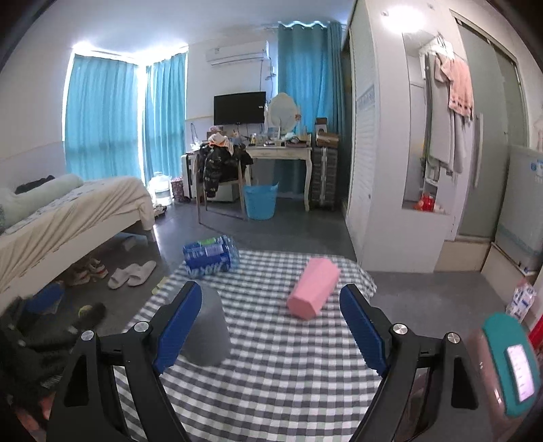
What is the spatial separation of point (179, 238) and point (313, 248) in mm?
1126

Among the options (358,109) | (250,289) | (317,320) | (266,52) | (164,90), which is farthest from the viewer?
(164,90)

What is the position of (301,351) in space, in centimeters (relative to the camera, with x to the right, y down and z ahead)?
(4.1, 16.9, 25.1)

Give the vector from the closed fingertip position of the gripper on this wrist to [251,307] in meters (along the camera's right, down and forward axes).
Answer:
(-0.035, 0.097, 0.207)

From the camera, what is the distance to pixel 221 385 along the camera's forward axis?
0.200 m

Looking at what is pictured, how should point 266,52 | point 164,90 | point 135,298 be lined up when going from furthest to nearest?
point 164,90 > point 266,52 > point 135,298

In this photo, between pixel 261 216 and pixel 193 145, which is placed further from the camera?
pixel 193 145

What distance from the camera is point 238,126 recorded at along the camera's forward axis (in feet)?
8.382

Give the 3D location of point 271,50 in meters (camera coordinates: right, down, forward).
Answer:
(-0.004, -2.337, 2.029)

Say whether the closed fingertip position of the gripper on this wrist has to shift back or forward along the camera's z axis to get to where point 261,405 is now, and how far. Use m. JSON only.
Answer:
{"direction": "forward", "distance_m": 0.048}

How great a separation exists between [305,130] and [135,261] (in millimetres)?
2268

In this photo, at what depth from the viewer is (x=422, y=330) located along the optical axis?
0.745 meters

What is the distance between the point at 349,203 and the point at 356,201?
0.352 m

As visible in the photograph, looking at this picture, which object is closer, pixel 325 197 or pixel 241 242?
pixel 241 242

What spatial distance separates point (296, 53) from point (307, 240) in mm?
2366

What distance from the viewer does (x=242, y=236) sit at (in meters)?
1.732

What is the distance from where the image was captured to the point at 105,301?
90.0cm

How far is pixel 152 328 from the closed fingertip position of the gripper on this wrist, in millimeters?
78

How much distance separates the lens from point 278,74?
2164mm

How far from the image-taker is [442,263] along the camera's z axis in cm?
114.0

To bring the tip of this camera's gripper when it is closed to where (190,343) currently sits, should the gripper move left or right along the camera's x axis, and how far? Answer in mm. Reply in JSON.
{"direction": "left", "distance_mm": 96}

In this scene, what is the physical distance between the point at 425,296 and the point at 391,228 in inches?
18.98

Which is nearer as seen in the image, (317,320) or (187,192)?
(317,320)

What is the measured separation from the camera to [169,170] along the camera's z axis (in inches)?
122.89

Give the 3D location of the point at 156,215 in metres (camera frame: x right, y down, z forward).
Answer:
(-1.345, -0.152, 2.183)

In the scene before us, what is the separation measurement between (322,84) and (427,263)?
229.3cm

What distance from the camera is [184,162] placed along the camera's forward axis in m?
2.493
